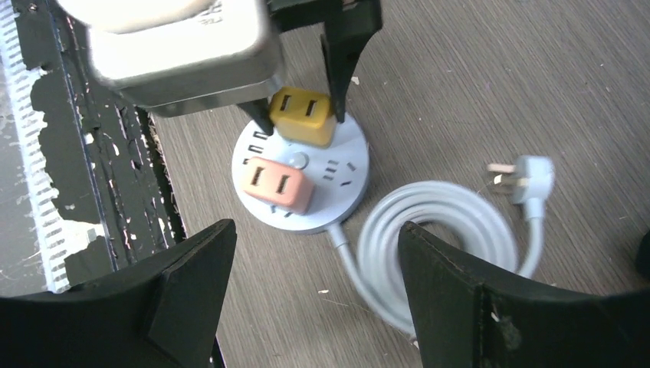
[request] For my lab report, what is the width of the yellow plug at pixel 301,115? No need to be exact.
[reply] 47 mm
[request] Can you tell me which is farther away, the round white socket at pixel 335,166 or the yellow plug at pixel 301,115?
[reply] the round white socket
